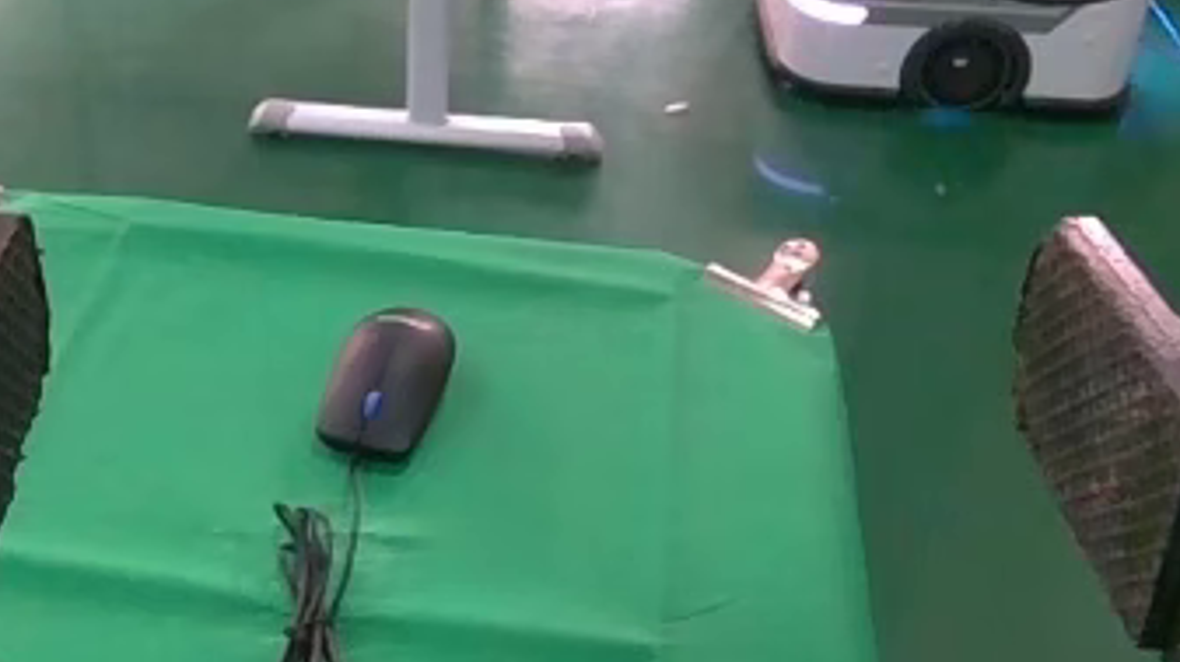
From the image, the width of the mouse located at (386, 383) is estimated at 59 millimeters.
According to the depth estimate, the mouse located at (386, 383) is 794 millimeters from the camera.
